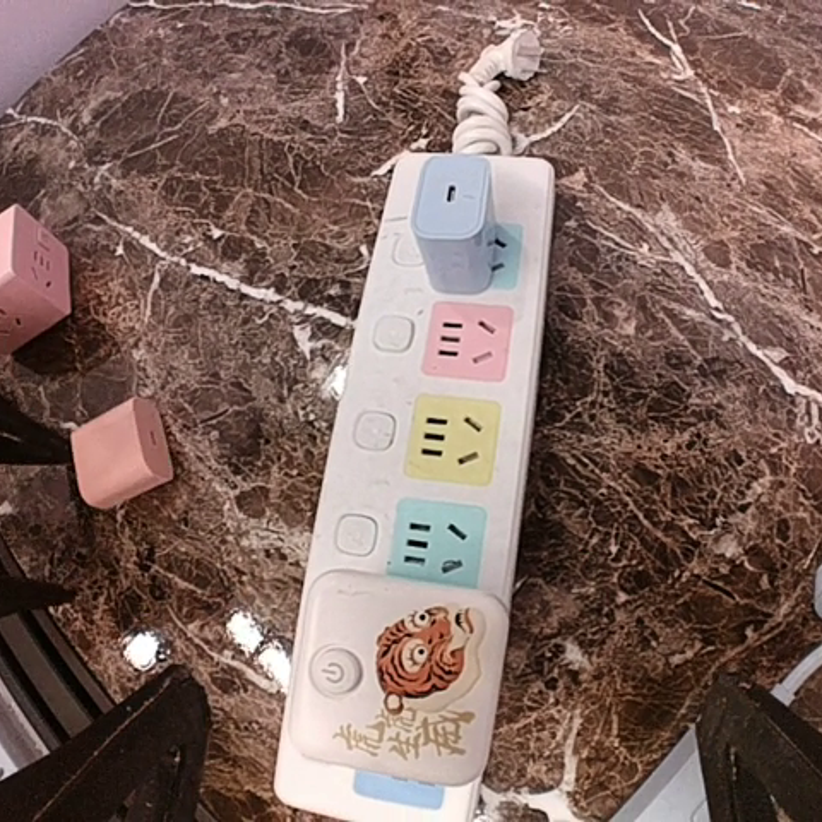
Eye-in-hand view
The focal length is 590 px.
Prompt: Suppose someone at the camera is told the pink cube socket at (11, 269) is rightward of the white power strip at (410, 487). Were they told the truth?
Response: No

Prompt: Would the horizontal pixel coordinate of the centre be smaller than that of the pink cube socket?
Response: No

Prompt: If the photo were flipped upside down, which of the white power strip or the pink cube socket would end up nearer the bottom edge?
Response: The pink cube socket

